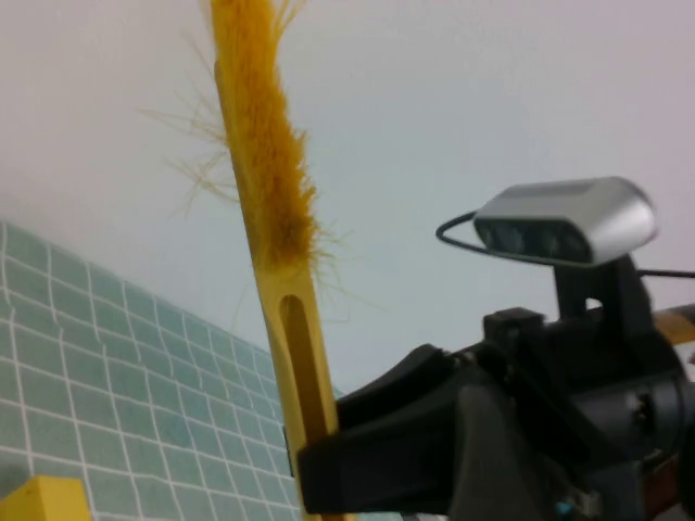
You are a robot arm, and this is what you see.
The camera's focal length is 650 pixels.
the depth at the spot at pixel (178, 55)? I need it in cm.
59.1
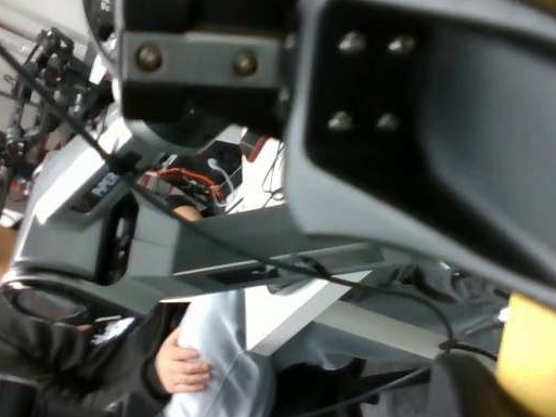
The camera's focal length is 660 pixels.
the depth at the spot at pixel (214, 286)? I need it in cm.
42.2
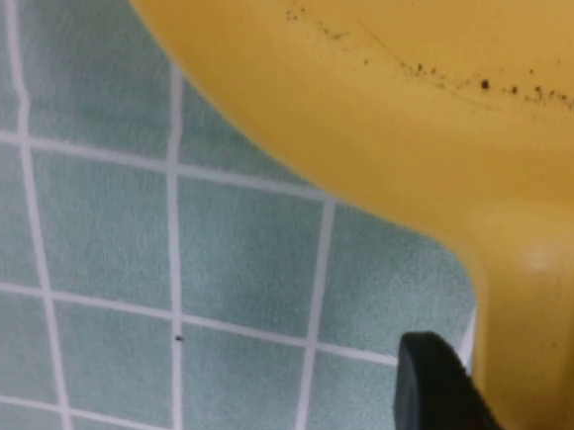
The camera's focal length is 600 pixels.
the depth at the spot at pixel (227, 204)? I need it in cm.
18.4
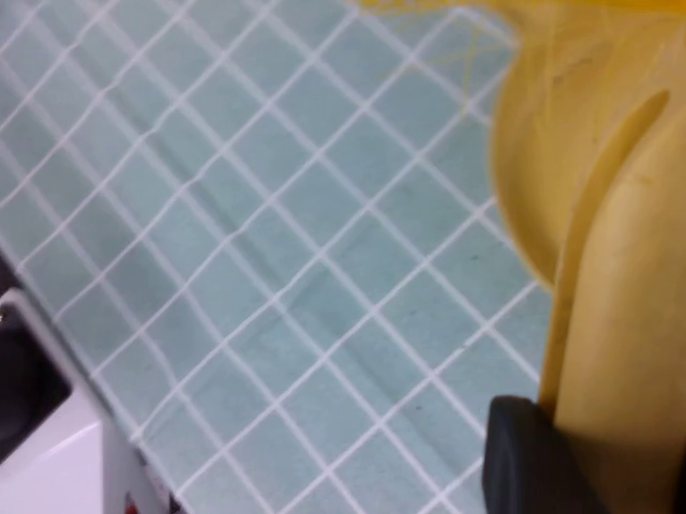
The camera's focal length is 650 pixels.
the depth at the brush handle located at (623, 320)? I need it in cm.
9.0
